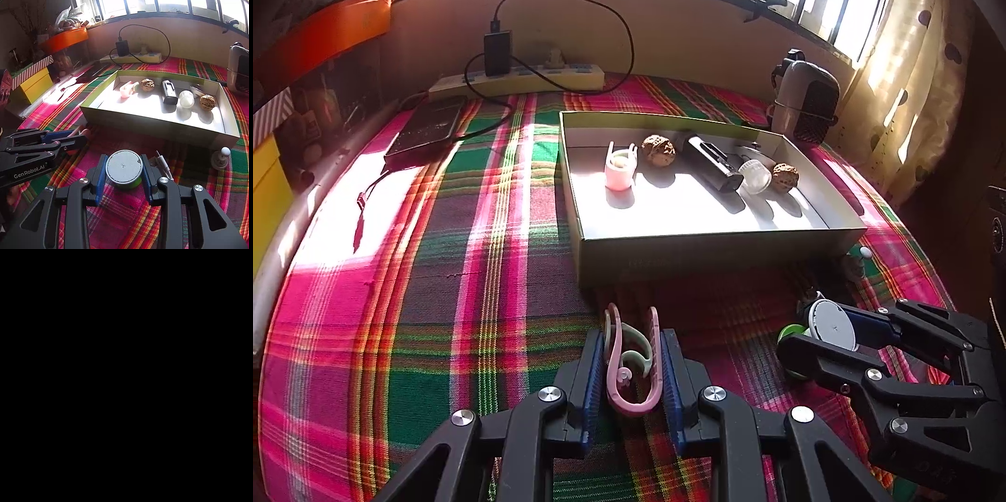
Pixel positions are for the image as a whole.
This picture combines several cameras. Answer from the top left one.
Is the grey-white lid at [124, 168] less than 80 mm out from the lens? (Y/N) Answer: N.
Is the box at [161, 122] less than 90 mm out from the lens? (Y/N) Answer: N.
Is the surface at [46, 154] less than 140 mm out from the lens? (Y/N) Answer: Y.
Is the surface at [49, 163] less than 150 mm out from the lens? (Y/N) Answer: Y.
